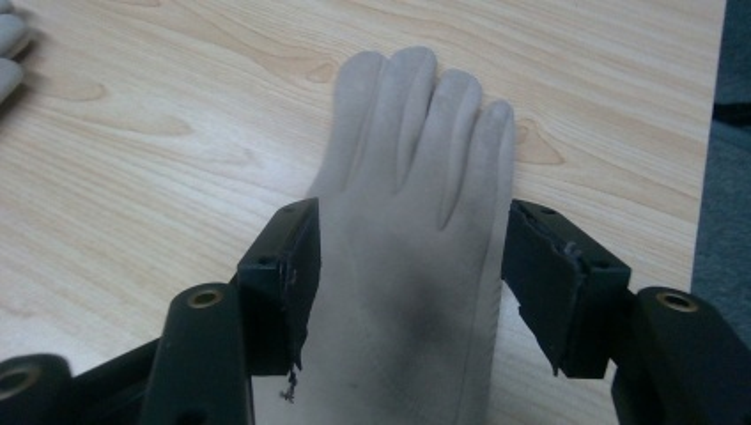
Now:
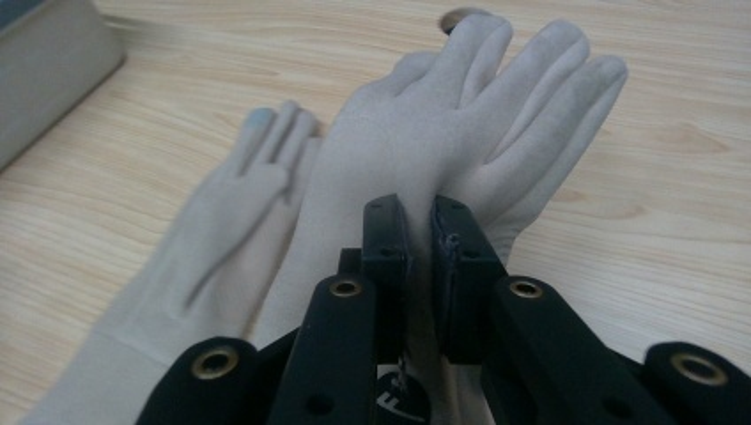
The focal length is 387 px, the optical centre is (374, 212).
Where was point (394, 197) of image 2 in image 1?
moved
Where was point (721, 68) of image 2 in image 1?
[602, 51]
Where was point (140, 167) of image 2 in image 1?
out of view
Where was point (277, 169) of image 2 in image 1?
out of view
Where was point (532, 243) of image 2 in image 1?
hidden
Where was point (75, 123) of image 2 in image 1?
out of view
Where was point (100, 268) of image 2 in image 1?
out of view
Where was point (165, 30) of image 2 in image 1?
out of view
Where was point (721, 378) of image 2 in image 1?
on the gripper
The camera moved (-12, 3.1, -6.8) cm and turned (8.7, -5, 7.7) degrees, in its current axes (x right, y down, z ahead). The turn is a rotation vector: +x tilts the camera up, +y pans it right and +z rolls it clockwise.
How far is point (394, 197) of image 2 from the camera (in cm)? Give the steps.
Match in image 1: it moved, so can't triangulate
Estimated depth ≈ 10.0 cm
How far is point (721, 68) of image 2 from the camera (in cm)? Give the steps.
Match in image 1: (602, 51)
Lens distortion: small
Corrected for the turn = (602, 51) rotated by (-8.7, 5, -7.7) degrees = (615, 79)
Parallax in x = 615 - 721 = -106 px
Pixels from centre = 615 - 374 = 241 px
Depth = (focal length × move right - pixels from centre × move ahead) / parallax = (387 × (-12) - 241 × (-6.8)) / (-106) = (-4644 - (-1638.8)) / (-106) = -3005.2 / (-106) = 28.4 cm
